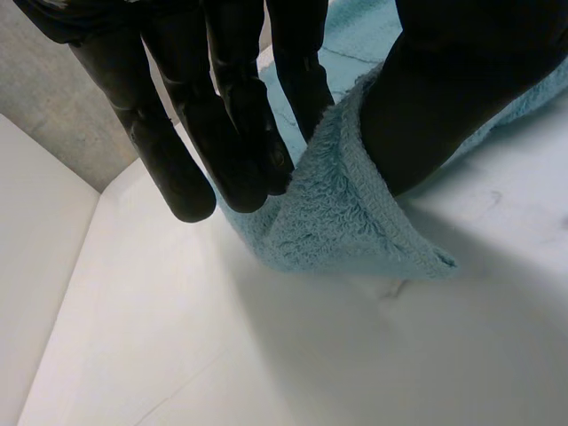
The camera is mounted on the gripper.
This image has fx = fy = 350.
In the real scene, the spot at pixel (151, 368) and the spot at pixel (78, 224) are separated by 0.364 m, point to point.
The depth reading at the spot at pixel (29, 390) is 0.272 m.
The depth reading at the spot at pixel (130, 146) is 0.618 m.
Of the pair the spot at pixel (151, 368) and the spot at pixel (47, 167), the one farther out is the spot at pixel (47, 167).
